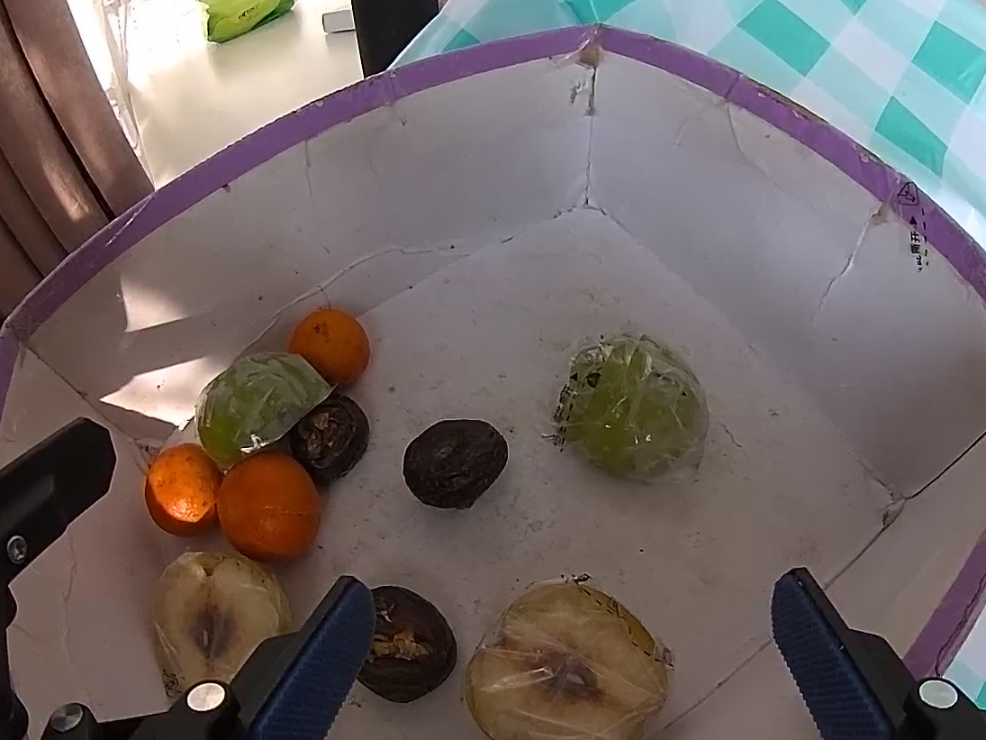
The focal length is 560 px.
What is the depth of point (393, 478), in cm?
22.8
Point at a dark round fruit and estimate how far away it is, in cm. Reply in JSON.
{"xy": [330, 436], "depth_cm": 21.5}
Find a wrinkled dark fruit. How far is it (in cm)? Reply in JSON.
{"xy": [455, 461], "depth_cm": 20.2}
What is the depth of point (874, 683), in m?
0.070
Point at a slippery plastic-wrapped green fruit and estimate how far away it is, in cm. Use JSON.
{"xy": [629, 404], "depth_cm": 20.7}
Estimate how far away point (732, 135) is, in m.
0.208
